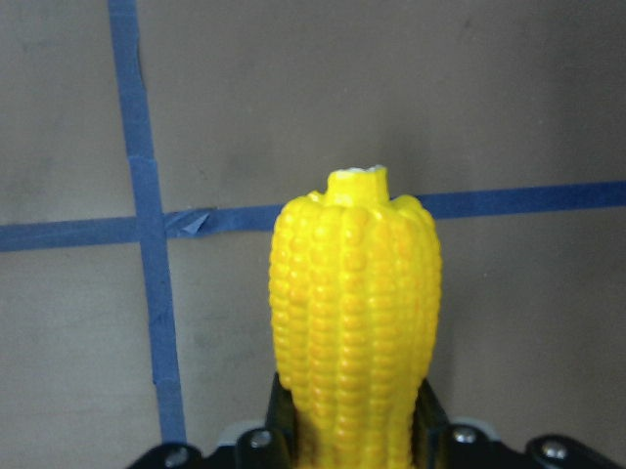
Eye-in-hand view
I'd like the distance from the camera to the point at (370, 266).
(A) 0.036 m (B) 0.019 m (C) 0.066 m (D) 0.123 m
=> (D) 0.123 m
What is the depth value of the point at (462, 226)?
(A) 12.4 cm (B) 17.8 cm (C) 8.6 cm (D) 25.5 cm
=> (B) 17.8 cm
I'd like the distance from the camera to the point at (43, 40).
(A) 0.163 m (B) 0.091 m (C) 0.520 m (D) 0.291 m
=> (A) 0.163 m
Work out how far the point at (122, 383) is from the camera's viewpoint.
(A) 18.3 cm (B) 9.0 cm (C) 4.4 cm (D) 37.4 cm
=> (A) 18.3 cm
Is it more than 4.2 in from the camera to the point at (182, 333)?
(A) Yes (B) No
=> (A) Yes
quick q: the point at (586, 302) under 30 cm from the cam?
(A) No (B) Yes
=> (B) Yes
